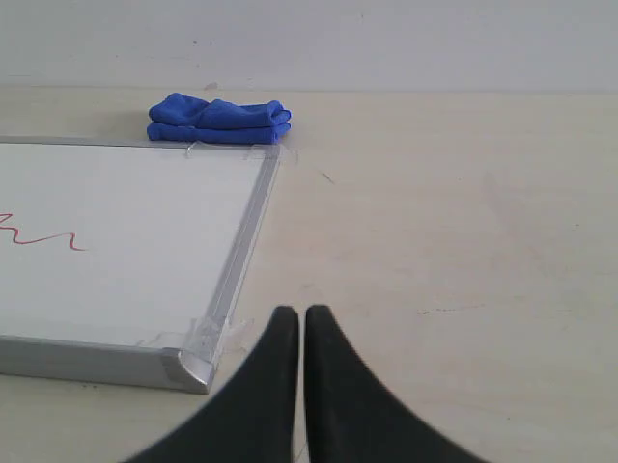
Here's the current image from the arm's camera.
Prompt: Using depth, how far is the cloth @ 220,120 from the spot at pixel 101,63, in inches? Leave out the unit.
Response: 10.3

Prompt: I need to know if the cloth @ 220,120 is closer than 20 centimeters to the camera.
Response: No.

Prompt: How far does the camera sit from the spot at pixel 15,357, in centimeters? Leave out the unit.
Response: 31.2

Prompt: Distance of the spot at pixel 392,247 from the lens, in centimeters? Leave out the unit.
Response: 39.7

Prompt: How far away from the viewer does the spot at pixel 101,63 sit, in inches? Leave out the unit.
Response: 26.6

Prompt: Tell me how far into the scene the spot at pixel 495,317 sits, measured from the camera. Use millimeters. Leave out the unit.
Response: 336

